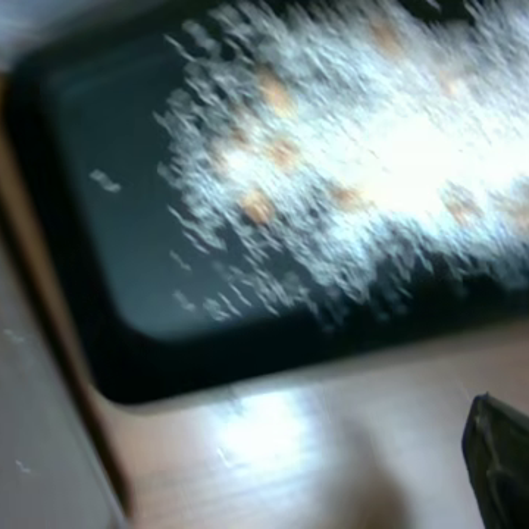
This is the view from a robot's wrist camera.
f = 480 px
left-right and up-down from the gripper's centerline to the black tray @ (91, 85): Left 7.1 centimetres, up 5.1 centimetres.
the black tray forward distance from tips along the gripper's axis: 19.7 centimetres.
